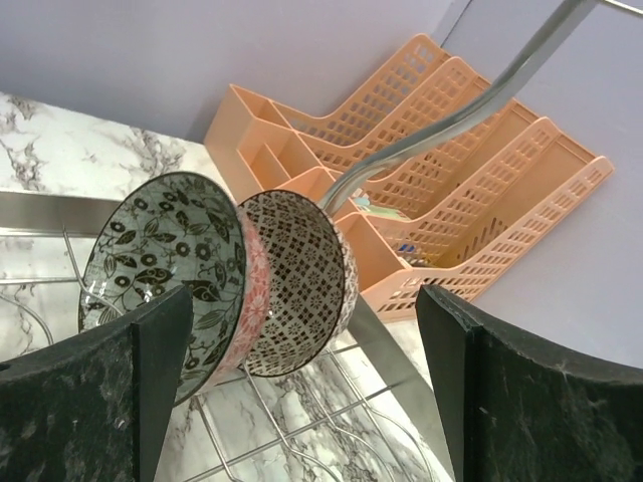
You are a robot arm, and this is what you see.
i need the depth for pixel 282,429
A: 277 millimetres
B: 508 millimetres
A
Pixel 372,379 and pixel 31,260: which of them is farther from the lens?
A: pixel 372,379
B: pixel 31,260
A
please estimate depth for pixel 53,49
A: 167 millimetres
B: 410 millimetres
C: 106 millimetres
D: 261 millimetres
B
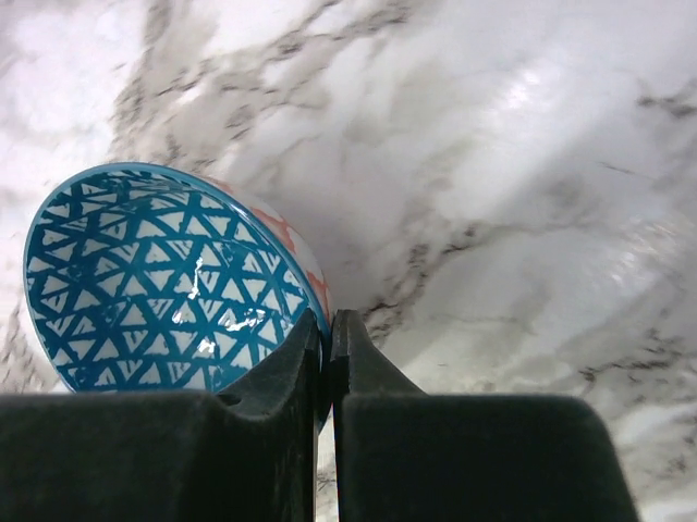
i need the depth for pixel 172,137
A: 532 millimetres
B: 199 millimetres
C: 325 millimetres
B
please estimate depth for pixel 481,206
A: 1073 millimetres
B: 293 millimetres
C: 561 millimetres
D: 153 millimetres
D
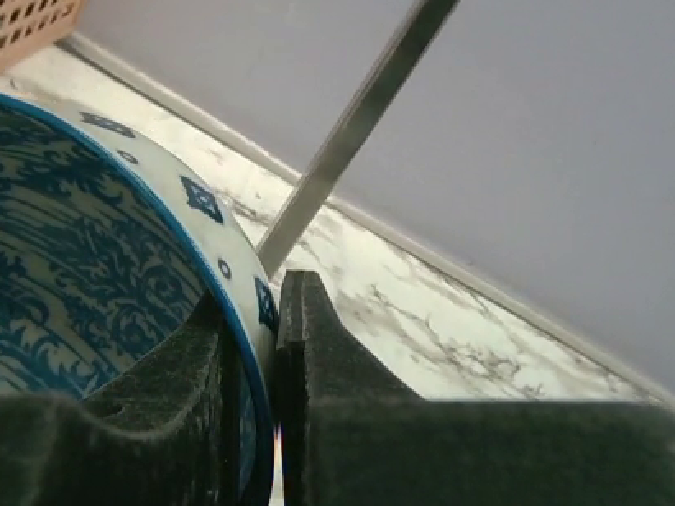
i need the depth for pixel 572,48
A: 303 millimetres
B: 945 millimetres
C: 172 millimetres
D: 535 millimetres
D
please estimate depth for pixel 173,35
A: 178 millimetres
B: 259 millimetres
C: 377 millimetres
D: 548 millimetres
D
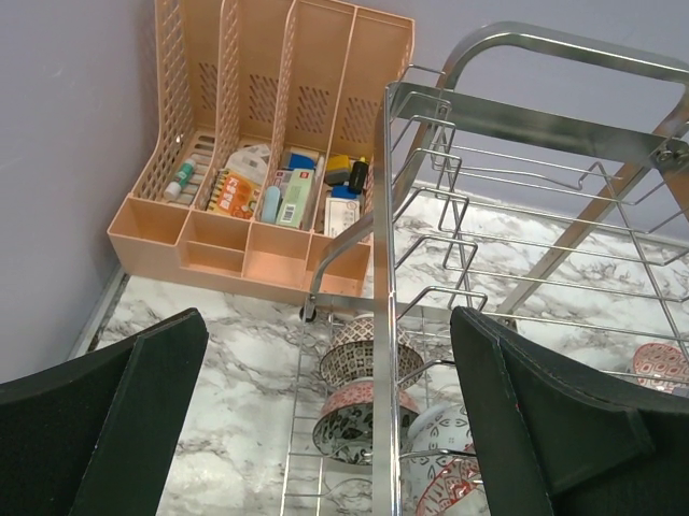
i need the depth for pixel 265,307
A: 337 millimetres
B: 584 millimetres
B
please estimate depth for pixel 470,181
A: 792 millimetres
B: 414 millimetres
A
